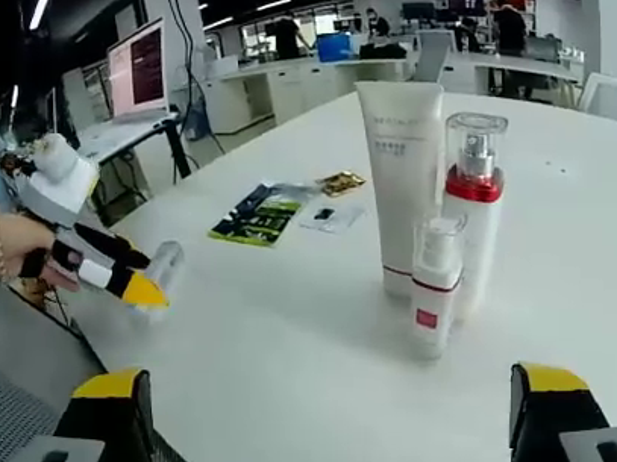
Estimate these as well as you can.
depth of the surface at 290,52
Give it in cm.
Approximately 413.9 cm.

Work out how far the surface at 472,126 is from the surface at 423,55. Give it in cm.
Roughly 225.1 cm in a straight line.

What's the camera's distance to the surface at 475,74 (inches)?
76.0 in from the camera.

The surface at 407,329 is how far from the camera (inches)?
The depth is 10.0 in.

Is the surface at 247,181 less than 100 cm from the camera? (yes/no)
yes

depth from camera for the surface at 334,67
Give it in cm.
About 242.6 cm from the camera.

